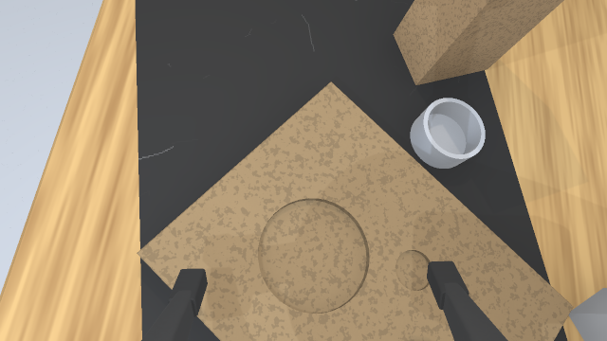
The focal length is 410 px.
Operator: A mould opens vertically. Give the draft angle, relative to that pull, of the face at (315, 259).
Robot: 90 degrees
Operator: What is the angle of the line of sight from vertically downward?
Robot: 21 degrees
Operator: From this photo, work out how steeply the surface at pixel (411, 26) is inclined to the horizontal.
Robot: 90 degrees
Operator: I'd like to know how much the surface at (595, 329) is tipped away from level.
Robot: 90 degrees
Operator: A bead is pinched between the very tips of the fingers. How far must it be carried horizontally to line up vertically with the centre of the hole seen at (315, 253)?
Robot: 1.3 cm
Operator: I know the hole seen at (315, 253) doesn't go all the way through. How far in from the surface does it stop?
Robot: 0.4 cm
